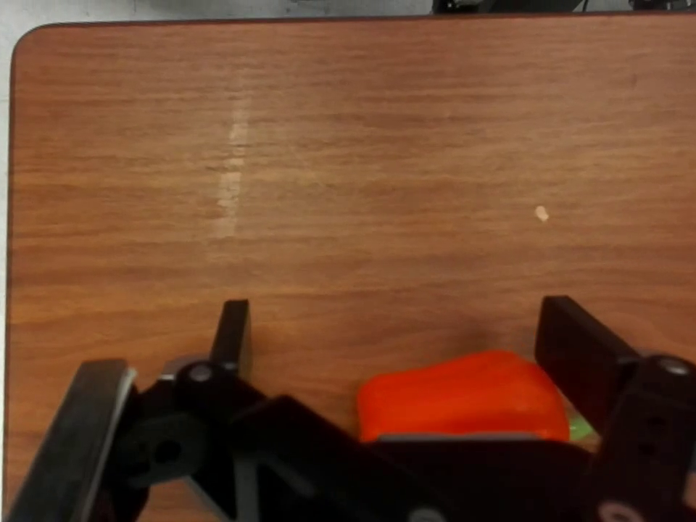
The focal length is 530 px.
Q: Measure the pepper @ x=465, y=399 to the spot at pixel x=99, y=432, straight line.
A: 9.9 centimeters.
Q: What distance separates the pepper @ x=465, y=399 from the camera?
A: 15.3 centimeters.
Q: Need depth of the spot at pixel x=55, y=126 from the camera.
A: 18.1 centimeters.
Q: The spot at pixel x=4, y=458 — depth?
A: 17.2 centimeters.
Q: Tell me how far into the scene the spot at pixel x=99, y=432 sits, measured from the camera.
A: 9.1 centimeters.
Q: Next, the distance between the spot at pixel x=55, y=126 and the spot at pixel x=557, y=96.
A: 18.0 centimeters.
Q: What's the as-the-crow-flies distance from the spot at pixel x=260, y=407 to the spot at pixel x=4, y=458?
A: 13.4 centimeters.
